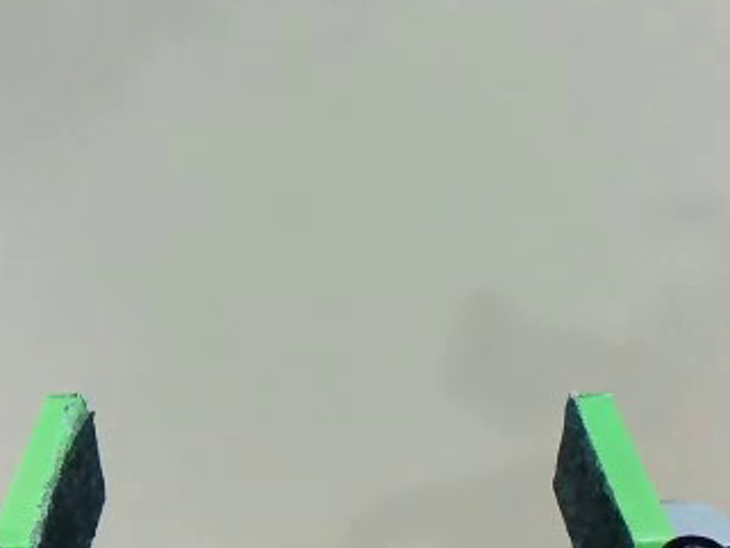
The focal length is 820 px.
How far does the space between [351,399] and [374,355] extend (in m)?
0.023

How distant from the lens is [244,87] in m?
0.393

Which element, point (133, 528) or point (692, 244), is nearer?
point (133, 528)

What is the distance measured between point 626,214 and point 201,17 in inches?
9.43

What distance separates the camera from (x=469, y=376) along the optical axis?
398 millimetres

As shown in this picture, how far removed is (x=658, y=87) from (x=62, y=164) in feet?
1.025

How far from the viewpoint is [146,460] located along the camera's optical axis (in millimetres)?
381

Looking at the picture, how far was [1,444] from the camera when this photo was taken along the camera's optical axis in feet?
1.227

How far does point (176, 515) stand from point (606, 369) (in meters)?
0.225

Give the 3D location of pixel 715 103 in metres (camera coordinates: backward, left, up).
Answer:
(-0.420, -0.194, 0.092)

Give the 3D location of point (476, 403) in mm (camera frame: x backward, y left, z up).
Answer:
(-397, -54, -64)

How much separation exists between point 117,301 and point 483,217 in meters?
0.183

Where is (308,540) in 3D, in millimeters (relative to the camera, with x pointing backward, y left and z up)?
(-386, 28, -130)

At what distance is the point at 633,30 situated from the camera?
1.367 ft

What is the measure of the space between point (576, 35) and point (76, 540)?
37.4 cm

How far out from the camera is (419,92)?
401 mm

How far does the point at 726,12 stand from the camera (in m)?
0.424

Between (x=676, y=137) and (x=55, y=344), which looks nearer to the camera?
(x=55, y=344)

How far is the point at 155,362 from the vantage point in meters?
0.384

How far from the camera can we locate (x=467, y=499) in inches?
15.54
